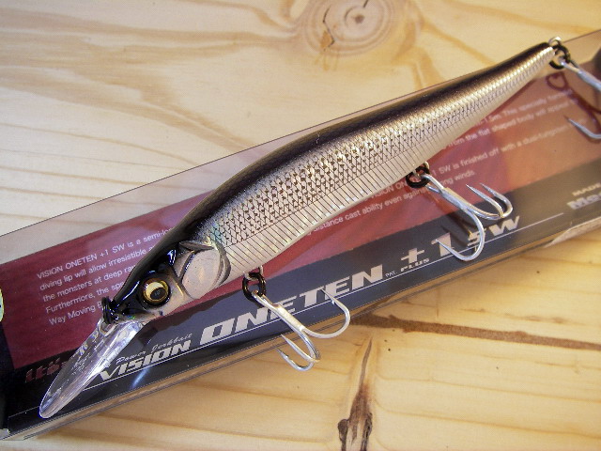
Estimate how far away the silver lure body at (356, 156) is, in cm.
16.1
